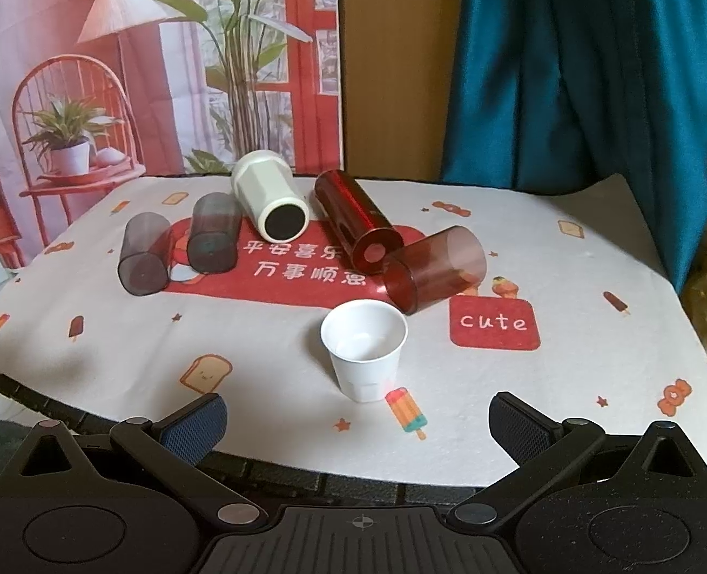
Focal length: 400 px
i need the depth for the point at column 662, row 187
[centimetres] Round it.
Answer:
39
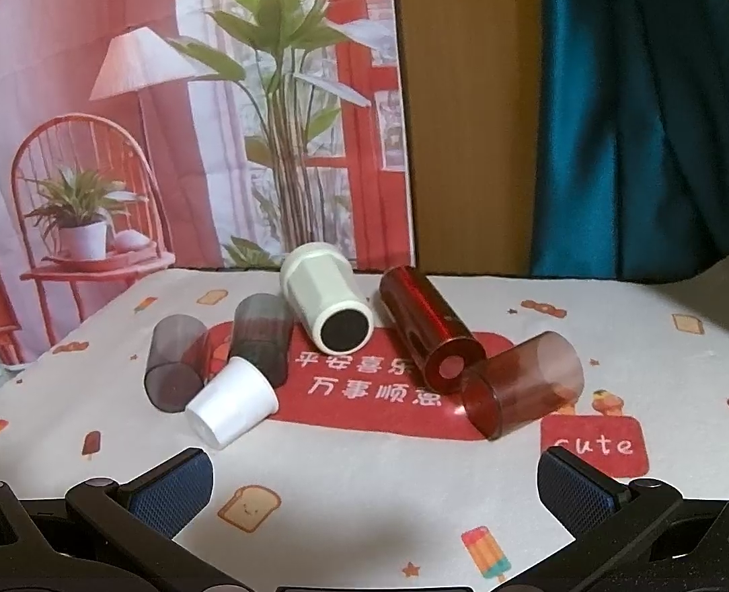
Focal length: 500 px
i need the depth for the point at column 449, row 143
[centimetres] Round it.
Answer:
78
